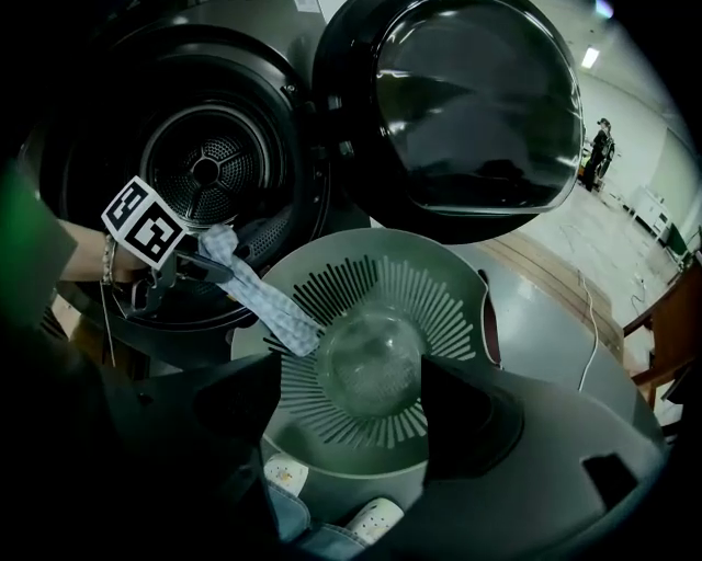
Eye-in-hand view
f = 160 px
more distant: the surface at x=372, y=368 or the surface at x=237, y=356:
the surface at x=372, y=368
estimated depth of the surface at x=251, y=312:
11.9 inches
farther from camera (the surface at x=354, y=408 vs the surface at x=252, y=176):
the surface at x=252, y=176
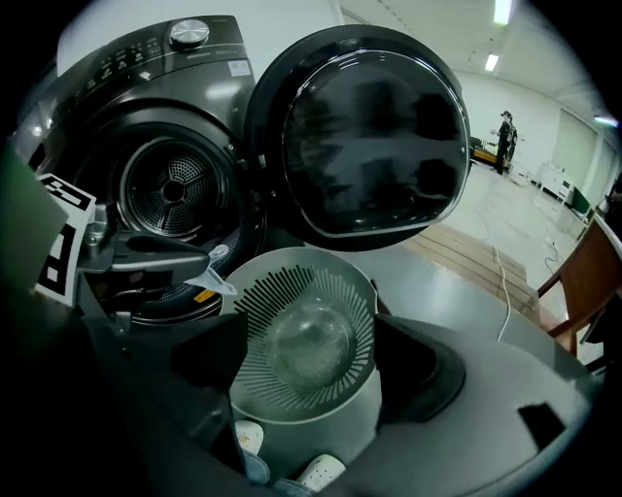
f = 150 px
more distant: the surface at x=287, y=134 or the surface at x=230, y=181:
the surface at x=230, y=181
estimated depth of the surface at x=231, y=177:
10.2 inches
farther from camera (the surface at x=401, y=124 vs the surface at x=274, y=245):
the surface at x=274, y=245
